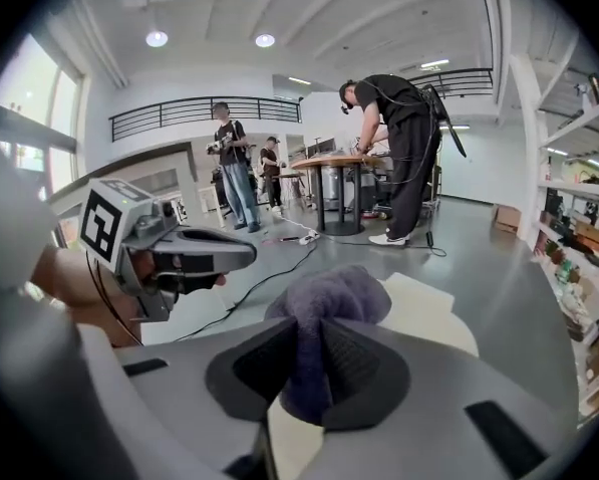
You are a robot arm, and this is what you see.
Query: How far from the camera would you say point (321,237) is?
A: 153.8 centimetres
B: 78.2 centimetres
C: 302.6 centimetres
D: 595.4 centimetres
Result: A
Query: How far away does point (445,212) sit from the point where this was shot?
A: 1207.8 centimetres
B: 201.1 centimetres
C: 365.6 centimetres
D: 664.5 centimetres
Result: B
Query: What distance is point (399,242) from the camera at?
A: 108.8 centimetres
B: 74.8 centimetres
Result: A
